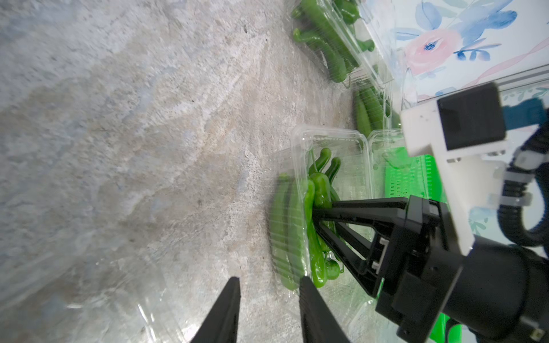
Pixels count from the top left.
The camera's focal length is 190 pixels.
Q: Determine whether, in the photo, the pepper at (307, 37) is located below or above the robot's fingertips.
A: Above
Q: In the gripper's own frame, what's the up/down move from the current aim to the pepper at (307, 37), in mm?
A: Up 121 mm
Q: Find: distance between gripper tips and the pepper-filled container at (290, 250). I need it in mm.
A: 74 mm
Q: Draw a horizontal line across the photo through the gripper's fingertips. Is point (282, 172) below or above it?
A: Above
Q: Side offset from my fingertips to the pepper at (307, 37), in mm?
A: Right 44 mm
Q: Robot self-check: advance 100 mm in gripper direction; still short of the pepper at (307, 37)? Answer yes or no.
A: Yes
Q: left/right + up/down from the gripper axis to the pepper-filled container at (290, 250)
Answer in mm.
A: Right 17 mm; down 42 mm
